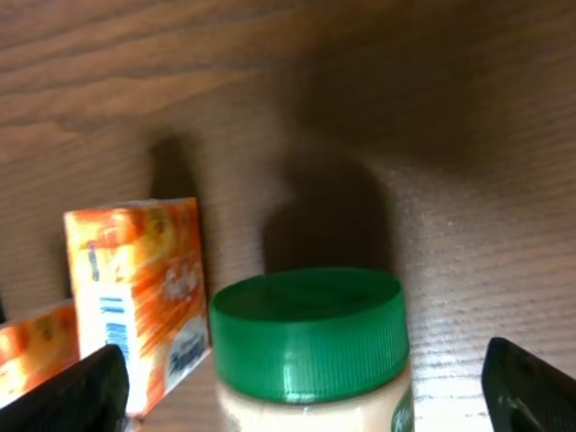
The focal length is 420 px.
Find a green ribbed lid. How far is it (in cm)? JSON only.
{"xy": [310, 340], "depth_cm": 11.2}
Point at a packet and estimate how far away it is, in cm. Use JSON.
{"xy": [132, 242], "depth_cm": 14.0}
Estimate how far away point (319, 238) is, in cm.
17.4
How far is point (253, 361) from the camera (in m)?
0.117
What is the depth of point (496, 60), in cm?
14.8
